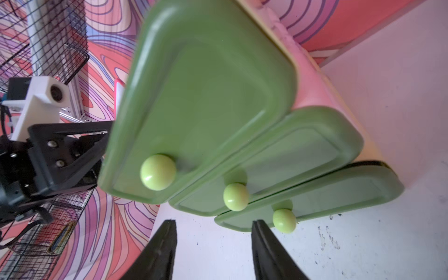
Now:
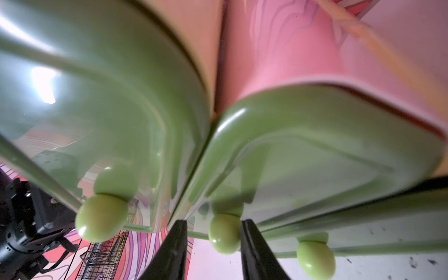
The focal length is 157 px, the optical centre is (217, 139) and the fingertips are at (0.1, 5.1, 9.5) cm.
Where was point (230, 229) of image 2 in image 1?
[241, 193]
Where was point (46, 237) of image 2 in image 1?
[35, 202]
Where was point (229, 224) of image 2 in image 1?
[240, 189]
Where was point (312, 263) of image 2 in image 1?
[283, 222]
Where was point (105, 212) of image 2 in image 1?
[165, 168]
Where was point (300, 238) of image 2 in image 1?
[274, 205]
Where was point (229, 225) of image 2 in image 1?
[240, 190]
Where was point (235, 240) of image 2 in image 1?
[244, 200]
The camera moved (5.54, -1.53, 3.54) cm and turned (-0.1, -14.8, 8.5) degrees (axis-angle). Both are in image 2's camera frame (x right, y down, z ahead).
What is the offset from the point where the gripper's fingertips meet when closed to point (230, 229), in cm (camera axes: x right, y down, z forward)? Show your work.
Same point in image 1: (241, 193)
Lens distortion: small
Without the rotation = (241, 193) rotated by (0.1, 14.8, -8.5) degrees = (294, 190)
Shift in x = 294 - 230 = 64 px
Pixels from centre = 294 - 217 = 77 px
Depth = (focal length * move right - pixels from centre * move ahead) / shift = (157 * 5.54 - 77 * 3.54) / 64 = (869.78 - 272.58) / 64 = 597.2 / 64 = 9.3 cm
Right of the camera ≈ 0.8 cm
Down from the camera ≈ 5.0 cm
Offset = (right, down, depth) - fingertips = (0.8, 5.0, 9.3) - (0.1, 5.1, 9.5) = (0.7, -0.1, -0.2) cm
Is that point where the fingertips would close? yes
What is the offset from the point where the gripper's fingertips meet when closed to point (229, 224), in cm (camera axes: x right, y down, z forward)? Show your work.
Same point in image 1: (240, 189)
Lens distortion: small
Without the rotation = (240, 189) rotated by (0.1, 14.8, -8.5) degrees = (292, 185)
Shift in x = 292 - 229 = 63 px
Pixels from centre = 292 - 217 = 75 px
Depth = (focal length * move right - pixels from centre * move ahead) / shift = (157 * 5.54 - 75 * 3.54) / 63 = (869.78 - 265.5) / 63 = 604.28 / 63 = 9.6 cm
Right of the camera ≈ 0.7 cm
Down from the camera ≈ 4.8 cm
Offset = (right, down, depth) - fingertips = (0.7, 4.8, 9.6) - (0.1, 5.1, 9.5) = (0.6, -0.3, 0.1) cm
Is that point where the fingertips would close? yes
